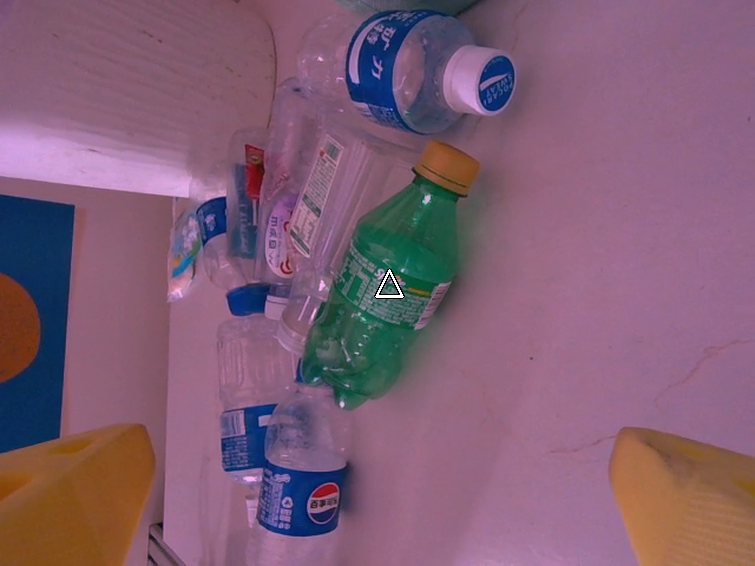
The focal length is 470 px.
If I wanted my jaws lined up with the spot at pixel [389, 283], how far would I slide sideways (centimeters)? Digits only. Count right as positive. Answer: 0.5
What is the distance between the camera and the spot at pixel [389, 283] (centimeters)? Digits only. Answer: 23.4
